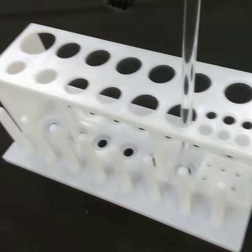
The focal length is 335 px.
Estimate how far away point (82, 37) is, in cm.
29.0
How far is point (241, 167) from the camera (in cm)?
28.2
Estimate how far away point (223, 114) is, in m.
0.23
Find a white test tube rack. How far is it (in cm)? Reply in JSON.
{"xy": [117, 114], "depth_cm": 23.5}
